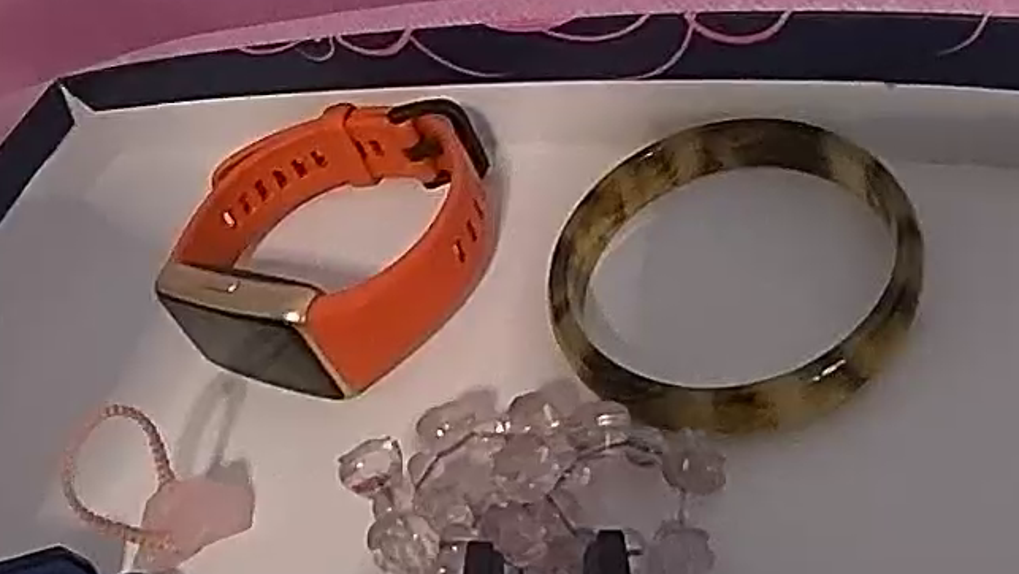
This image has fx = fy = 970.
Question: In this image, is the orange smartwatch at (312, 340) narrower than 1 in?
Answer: No

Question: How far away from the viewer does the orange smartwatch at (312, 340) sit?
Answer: Around 15.9 cm

